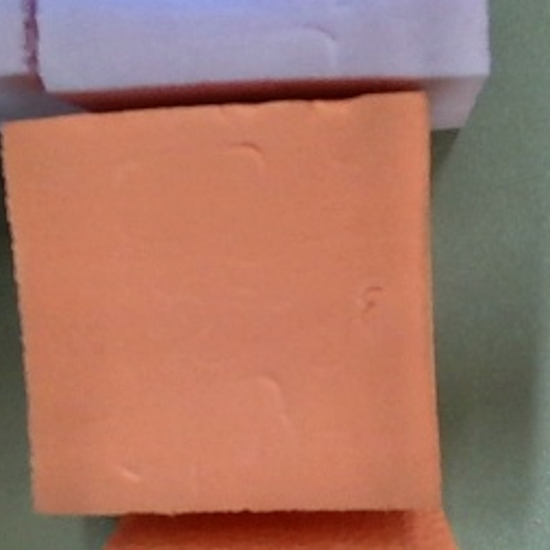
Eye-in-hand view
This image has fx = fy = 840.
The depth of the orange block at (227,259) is 11.9 cm.
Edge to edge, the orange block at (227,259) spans 5.9 cm.
